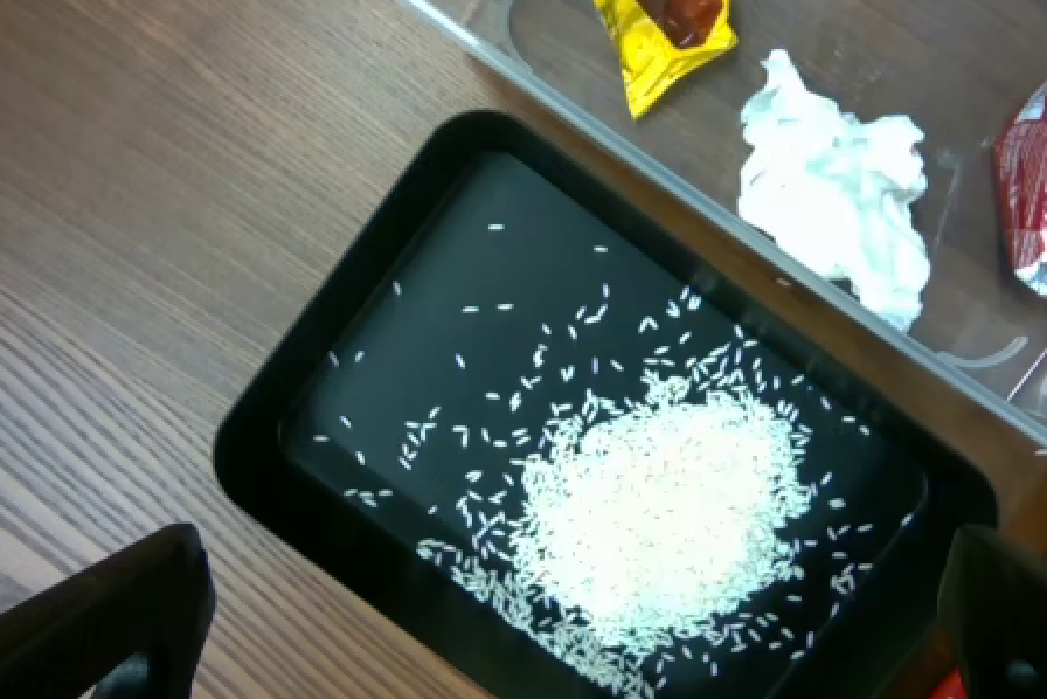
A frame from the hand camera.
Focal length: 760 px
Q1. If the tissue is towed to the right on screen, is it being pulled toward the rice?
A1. No.

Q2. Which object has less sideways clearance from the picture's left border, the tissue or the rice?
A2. The rice.

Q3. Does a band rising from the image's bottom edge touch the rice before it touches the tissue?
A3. Yes.

